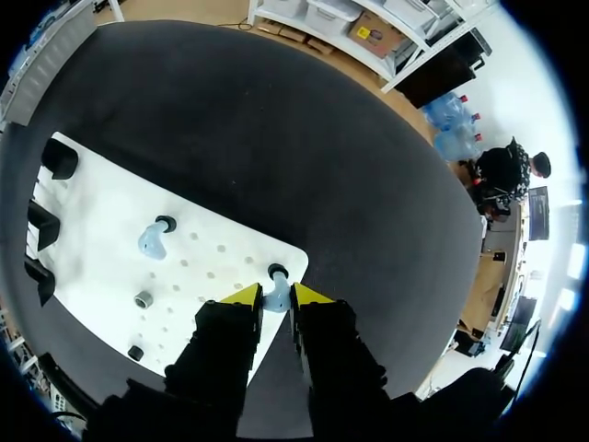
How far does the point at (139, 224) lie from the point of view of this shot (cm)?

11

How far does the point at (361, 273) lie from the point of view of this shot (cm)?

15

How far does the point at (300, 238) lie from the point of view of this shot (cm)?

14

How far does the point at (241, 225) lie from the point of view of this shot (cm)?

13

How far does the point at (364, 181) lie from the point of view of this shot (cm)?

16

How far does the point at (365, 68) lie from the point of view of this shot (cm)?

110

